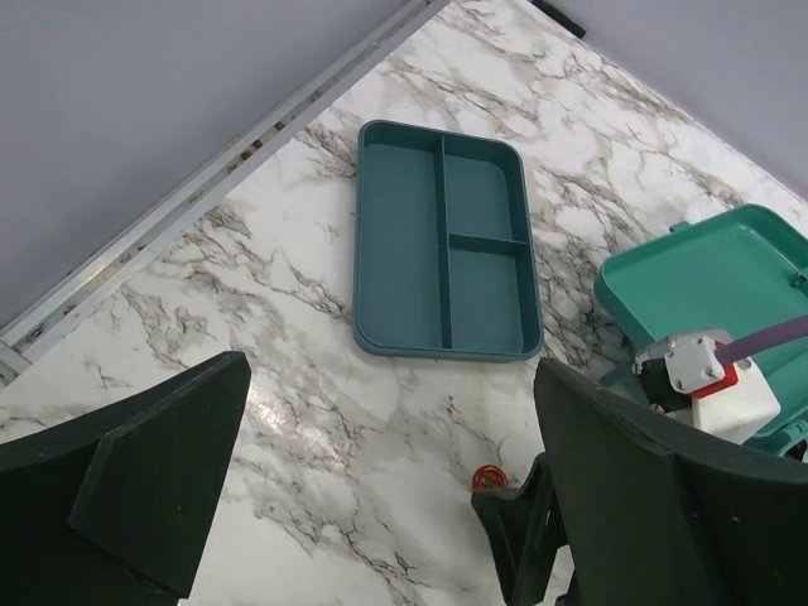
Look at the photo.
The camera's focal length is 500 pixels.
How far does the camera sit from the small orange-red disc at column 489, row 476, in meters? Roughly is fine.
0.37
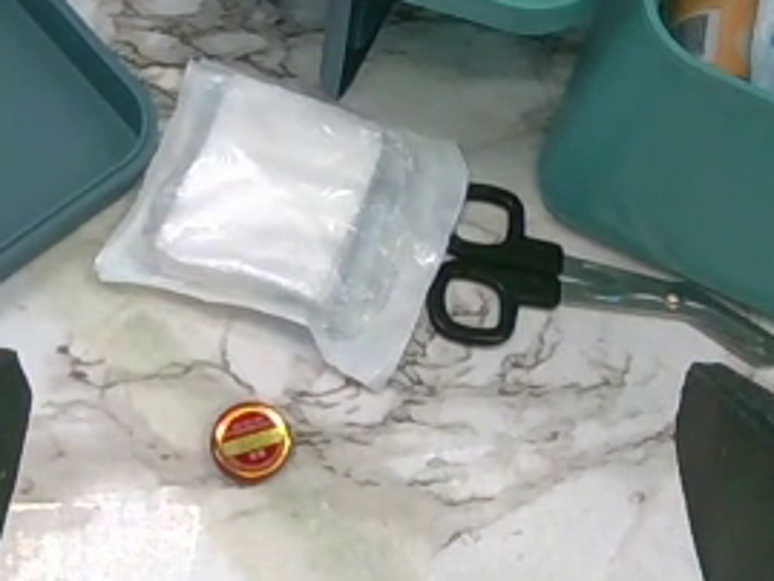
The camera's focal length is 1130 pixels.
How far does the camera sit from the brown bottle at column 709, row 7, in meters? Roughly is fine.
0.40
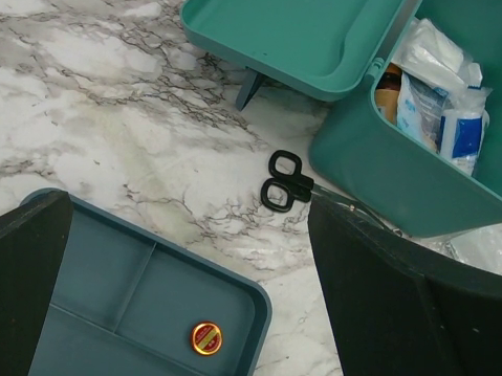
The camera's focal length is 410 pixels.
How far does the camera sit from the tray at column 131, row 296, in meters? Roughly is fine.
0.33
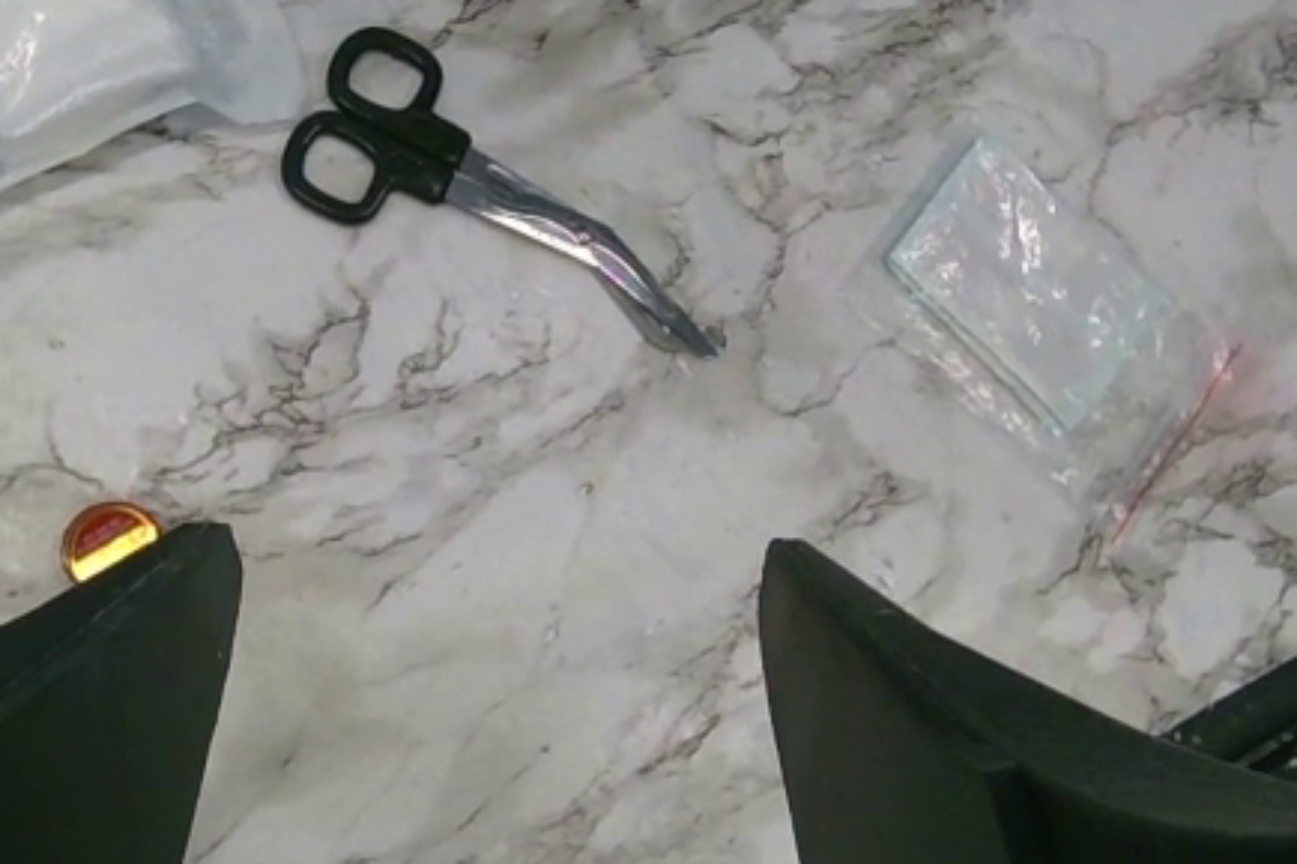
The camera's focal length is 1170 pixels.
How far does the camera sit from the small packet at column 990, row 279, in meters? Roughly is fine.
0.40
